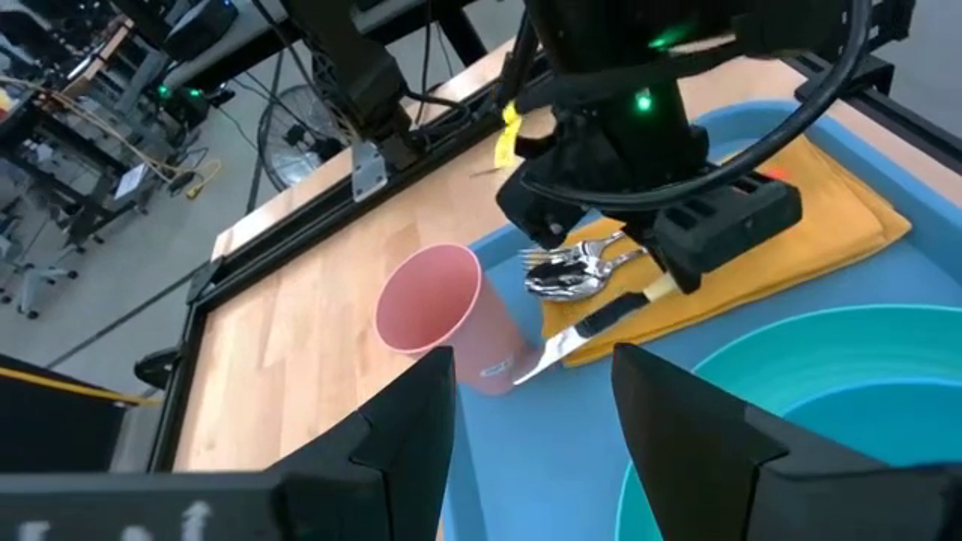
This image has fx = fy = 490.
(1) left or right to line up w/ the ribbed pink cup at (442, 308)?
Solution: left
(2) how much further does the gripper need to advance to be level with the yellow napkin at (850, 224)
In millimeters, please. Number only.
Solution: 195
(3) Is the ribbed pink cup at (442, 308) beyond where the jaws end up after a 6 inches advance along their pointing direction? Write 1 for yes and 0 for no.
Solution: 1
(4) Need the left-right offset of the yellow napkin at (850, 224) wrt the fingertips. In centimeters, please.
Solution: 21.5 right
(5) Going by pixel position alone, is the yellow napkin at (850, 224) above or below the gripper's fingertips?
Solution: above
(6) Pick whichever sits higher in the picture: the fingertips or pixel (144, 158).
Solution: pixel (144, 158)
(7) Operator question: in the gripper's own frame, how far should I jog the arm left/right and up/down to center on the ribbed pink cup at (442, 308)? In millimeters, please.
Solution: 42 left and 88 down
